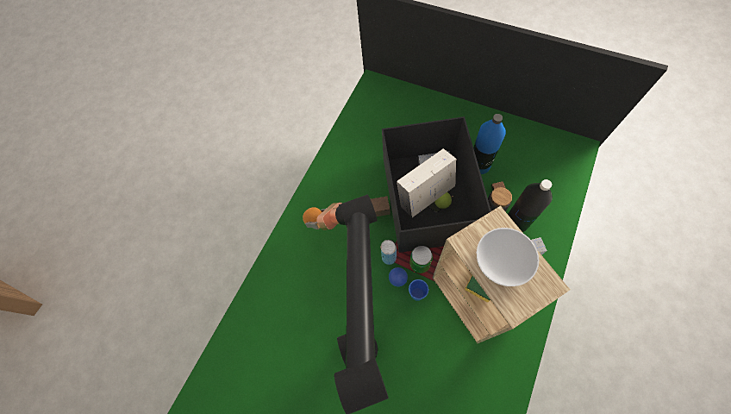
### Camera-to-can at pixel (x=389, y=252) range?
(1) 7.1ft (2) 4.3ft
2

### Camera-to-point (x=503, y=284) range?
(1) 1.3ft (2) 4.6ft (3) 2.0ft (4) 3.0ft
4

### Camera-to-box at pixel (x=427, y=182) range?
(1) 3.0ft (2) 4.3ft (3) 2.0ft
2

### Camera-to-bowl at pixel (x=507, y=257) range?
(1) 3.2ft (2) 8.6ft (3) 1.9ft (4) 5.2ft
1

